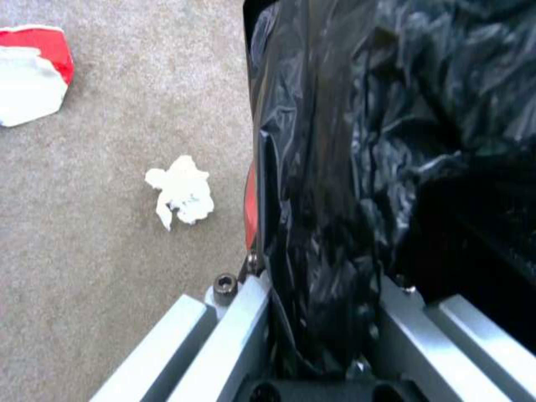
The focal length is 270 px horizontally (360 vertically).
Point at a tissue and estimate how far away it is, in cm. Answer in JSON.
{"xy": [181, 190], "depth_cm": 37.9}
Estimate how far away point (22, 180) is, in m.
0.327
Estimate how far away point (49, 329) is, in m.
0.285
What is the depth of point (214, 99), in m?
0.498
